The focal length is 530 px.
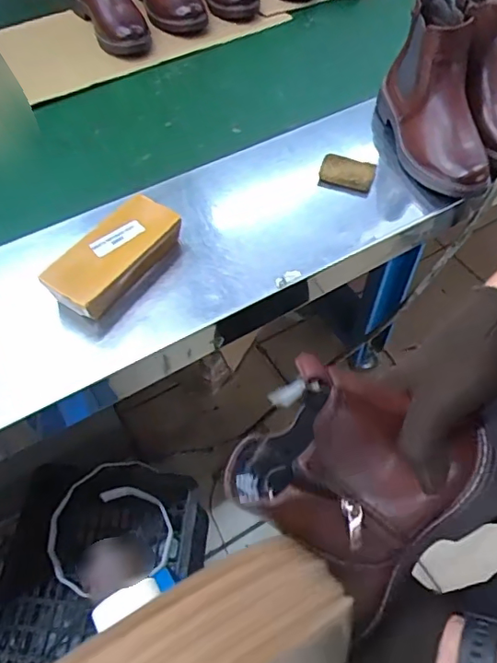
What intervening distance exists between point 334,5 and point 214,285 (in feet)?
2.365

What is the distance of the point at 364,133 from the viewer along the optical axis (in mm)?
796

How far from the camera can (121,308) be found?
1.895ft

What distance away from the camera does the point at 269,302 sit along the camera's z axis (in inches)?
23.70

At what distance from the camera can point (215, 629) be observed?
25.8cm

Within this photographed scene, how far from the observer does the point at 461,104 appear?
24.98 inches

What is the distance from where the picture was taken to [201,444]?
1.297m

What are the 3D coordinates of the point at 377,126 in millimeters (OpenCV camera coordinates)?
(185, -294, 764)

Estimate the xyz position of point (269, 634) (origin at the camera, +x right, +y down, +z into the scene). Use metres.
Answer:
(0.010, 0.152, 0.267)

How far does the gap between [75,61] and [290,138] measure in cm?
40.4

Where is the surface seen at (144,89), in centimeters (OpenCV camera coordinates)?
(-16.2, -37.7, 83.2)

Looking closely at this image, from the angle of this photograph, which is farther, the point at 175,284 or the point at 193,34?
the point at 193,34

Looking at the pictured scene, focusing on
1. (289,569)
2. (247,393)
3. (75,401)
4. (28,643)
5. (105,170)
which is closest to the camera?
(289,569)

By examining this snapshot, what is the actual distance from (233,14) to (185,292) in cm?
63.1

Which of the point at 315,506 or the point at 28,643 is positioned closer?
the point at 315,506

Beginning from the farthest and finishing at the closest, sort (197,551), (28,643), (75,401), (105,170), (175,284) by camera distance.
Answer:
(197,551)
(28,643)
(105,170)
(175,284)
(75,401)

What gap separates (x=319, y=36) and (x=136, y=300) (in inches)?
26.96

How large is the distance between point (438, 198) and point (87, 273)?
0.444m

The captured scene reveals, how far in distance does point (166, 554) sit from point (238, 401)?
0.461 metres

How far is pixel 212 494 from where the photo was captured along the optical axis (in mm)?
1199

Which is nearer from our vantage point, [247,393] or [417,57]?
[417,57]

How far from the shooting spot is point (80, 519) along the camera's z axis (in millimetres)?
943

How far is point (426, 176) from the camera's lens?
2.256ft
